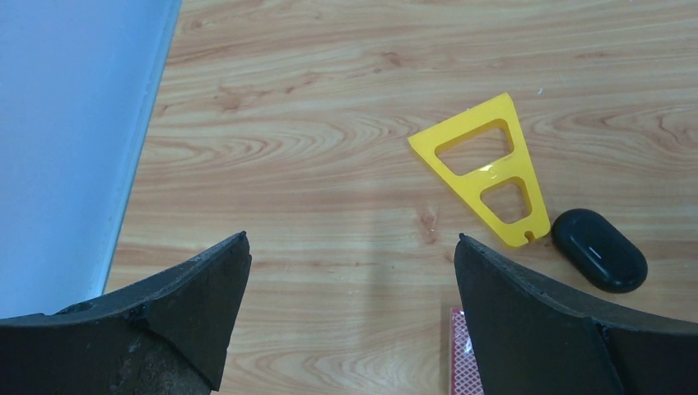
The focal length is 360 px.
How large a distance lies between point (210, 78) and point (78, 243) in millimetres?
238

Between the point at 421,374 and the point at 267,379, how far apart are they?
0.414 feet

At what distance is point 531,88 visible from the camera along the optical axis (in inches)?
12.67

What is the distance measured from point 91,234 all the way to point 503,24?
503mm

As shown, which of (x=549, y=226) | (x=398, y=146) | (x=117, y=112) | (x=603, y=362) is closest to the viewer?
(x=603, y=362)

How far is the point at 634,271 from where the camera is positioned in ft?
0.779

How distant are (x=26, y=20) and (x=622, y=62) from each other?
0.566 meters

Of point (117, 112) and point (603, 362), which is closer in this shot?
point (603, 362)

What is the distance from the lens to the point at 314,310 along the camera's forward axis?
30.3cm

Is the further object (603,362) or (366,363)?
(366,363)

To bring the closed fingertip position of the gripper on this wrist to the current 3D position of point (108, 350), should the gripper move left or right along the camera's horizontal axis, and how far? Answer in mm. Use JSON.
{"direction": "left", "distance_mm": 43}

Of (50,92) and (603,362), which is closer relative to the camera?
(603,362)

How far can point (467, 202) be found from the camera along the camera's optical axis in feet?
0.942

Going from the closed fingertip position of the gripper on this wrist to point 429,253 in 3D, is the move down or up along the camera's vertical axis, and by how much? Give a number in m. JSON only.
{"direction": "down", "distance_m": 0.026}

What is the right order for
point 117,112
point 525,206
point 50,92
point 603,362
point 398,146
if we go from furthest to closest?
point 117,112
point 50,92
point 398,146
point 525,206
point 603,362

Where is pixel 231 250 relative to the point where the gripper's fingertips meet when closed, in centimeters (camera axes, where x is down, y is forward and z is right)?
(0.1, -2.2, -4.3)

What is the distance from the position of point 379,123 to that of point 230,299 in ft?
0.836

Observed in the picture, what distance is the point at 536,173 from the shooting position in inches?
11.66

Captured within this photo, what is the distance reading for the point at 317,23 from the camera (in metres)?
0.407

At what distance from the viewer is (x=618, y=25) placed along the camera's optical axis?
0.322 metres

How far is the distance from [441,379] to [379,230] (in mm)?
126

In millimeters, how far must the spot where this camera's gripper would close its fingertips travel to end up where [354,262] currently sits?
162

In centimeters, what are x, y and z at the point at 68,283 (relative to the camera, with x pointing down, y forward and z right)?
(9.0, 38.3, -31.2)

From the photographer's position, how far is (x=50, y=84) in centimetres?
37.0

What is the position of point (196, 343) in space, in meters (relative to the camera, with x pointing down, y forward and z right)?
(0.040, 0.100, -0.045)

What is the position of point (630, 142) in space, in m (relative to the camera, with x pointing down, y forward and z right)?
(-0.047, 0.286, 0.224)

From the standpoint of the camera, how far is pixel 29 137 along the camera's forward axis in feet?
1.151
